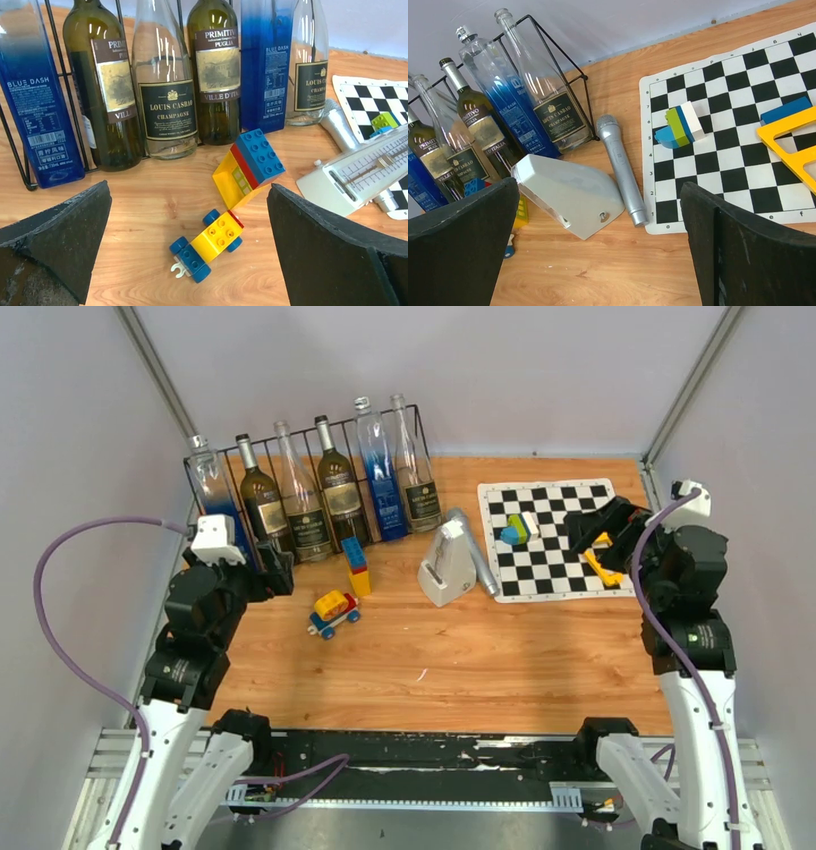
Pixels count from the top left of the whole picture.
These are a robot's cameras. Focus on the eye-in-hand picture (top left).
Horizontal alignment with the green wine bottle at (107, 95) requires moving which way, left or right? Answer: left
